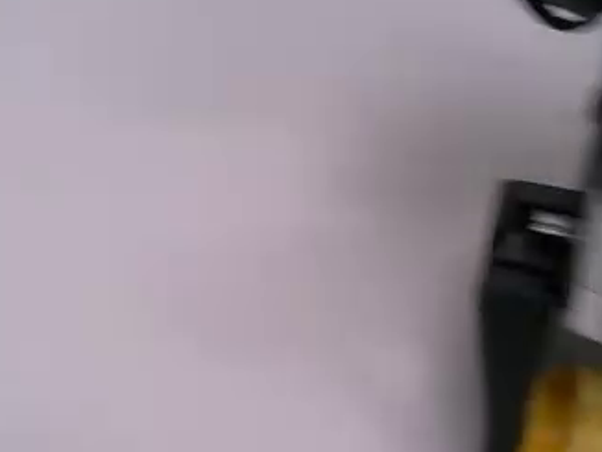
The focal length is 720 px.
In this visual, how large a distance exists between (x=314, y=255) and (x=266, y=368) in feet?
0.169

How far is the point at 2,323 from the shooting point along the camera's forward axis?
27.7 centimetres

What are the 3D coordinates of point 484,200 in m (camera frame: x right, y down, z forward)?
(0.073, -0.010, 0.297)

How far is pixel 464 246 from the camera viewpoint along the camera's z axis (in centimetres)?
28.5

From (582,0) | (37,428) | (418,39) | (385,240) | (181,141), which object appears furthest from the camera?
(418,39)

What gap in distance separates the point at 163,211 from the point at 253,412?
100 millimetres

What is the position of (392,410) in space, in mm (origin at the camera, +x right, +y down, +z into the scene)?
(31, 64, 246)

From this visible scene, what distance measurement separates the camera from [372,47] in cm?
35.5

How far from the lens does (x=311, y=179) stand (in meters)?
0.309

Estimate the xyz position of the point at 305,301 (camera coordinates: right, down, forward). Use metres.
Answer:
(0.001, 0.029, 0.274)

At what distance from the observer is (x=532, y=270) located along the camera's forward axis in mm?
191

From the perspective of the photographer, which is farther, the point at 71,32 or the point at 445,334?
the point at 71,32

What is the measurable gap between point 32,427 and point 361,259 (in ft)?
0.455

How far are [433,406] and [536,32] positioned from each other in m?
0.196

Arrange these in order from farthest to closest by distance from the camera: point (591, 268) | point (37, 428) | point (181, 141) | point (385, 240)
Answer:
point (181, 141), point (385, 240), point (37, 428), point (591, 268)

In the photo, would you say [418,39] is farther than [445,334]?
Yes

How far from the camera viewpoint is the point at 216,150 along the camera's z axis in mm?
323

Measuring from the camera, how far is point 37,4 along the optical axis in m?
0.396

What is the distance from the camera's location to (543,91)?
1.084 ft

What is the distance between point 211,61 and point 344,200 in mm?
109

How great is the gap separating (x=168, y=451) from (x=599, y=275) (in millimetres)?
160

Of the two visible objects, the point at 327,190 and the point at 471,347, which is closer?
the point at 471,347

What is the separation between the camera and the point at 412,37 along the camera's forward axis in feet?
1.170
